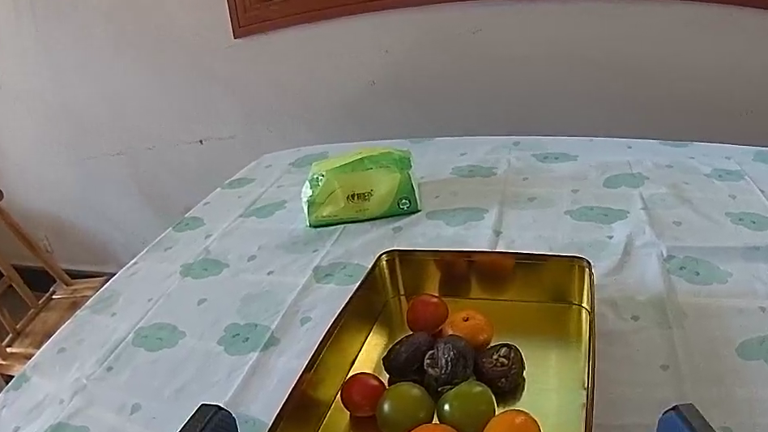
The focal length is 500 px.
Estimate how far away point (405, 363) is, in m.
0.339
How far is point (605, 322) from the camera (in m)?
0.383
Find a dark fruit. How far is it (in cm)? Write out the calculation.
Location: (448, 362)
Edges: (425, 373), (473, 349)
Size in pixels = √((473 − 425)² + (373 − 349)²) = 54 px
Real size ≈ 3.6 cm
Depth = focal length × real size / size in pixels = 500 × 3.6 / 54 = 33.3 cm
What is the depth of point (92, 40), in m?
1.074
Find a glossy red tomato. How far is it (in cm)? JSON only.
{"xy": [362, 391], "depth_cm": 31.6}
